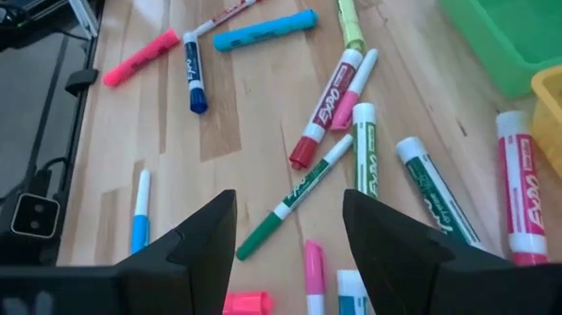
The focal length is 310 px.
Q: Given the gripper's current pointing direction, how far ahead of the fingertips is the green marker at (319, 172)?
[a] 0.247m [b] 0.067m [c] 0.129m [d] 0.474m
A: c
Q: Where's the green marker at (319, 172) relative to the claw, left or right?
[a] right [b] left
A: a
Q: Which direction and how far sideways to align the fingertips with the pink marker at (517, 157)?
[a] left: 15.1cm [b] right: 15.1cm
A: b
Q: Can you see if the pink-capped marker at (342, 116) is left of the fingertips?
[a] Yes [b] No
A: b
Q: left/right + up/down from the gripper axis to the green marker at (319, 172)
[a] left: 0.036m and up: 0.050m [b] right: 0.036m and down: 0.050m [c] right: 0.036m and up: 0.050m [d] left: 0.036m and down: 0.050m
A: b
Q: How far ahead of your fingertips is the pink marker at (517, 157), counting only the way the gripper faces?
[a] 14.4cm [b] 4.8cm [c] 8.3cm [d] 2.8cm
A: c
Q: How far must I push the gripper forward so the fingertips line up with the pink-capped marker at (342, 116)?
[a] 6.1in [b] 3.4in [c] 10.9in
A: a
